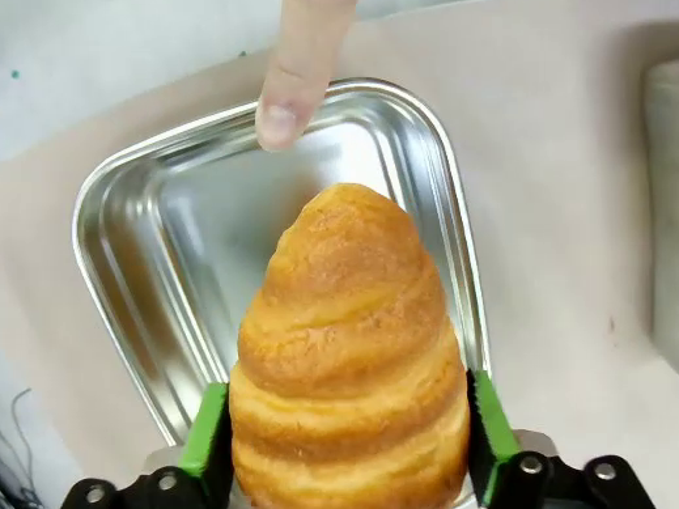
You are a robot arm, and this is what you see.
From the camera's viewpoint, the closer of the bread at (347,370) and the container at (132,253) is the bread.
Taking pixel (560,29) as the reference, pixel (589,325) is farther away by forty-nine millimetres.
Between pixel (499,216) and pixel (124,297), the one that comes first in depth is pixel (124,297).
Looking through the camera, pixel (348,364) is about ninety-eight millimetres away.
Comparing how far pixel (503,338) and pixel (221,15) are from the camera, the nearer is pixel (503,338).
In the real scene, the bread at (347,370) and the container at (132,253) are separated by one hundred eighteen millimetres, point to point.
